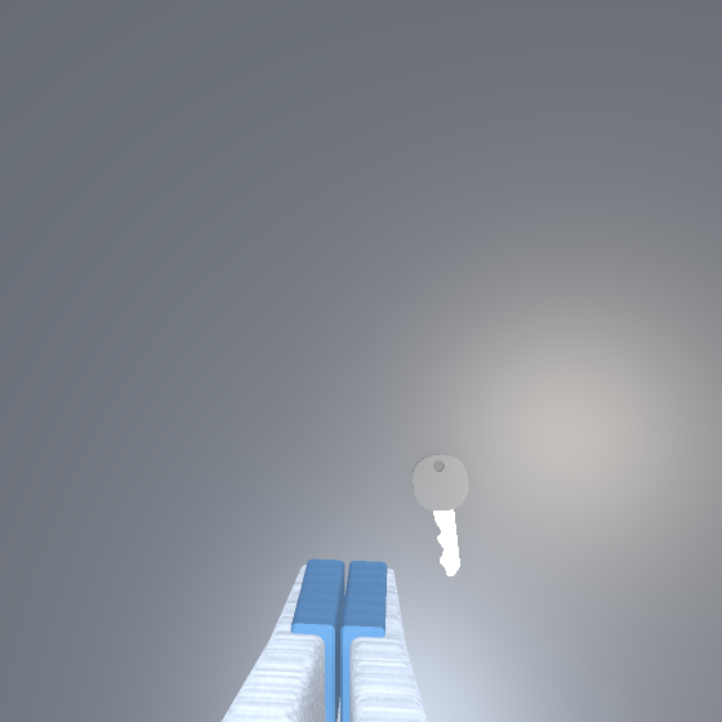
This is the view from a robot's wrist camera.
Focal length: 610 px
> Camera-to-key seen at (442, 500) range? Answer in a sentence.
From the look of it, the key seen at (442, 500) is 0.217 meters from the camera.
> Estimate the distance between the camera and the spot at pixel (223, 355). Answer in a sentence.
The distance from the camera to the spot at pixel (223, 355) is 0.227 meters.
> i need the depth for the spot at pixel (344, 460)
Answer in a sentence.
Relative to the camera, the spot at pixel (344, 460) sits at a depth of 0.222 meters.
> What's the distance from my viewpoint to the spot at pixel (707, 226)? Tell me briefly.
The depth of the spot at pixel (707, 226) is 0.229 meters.
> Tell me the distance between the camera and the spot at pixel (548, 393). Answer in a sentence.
The spot at pixel (548, 393) appears at a camera distance of 0.223 meters.
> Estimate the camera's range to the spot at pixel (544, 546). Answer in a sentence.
The distance between the camera and the spot at pixel (544, 546) comes out to 0.218 meters.
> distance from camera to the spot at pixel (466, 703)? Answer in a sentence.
From the lens, the spot at pixel (466, 703) is about 0.212 meters away.
